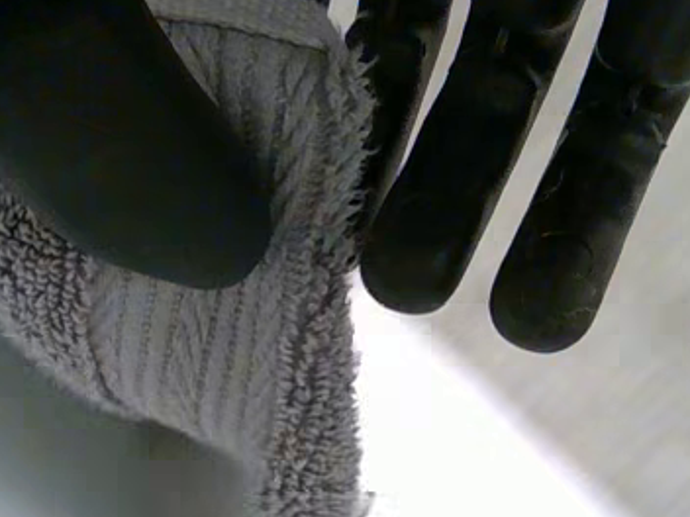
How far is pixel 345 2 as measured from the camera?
2.283 feet

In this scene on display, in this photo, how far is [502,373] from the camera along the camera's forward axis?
662mm

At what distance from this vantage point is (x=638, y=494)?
62.4 centimetres

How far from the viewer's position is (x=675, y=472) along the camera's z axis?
0.613 meters

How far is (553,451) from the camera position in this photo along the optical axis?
0.647m

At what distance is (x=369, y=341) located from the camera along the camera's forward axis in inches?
24.50

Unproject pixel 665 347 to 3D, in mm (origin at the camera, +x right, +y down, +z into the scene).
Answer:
(249, 70, 612)

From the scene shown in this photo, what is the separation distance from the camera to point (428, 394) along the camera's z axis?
61.8 cm

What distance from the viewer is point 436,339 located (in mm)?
682

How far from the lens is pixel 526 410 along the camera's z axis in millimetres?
655
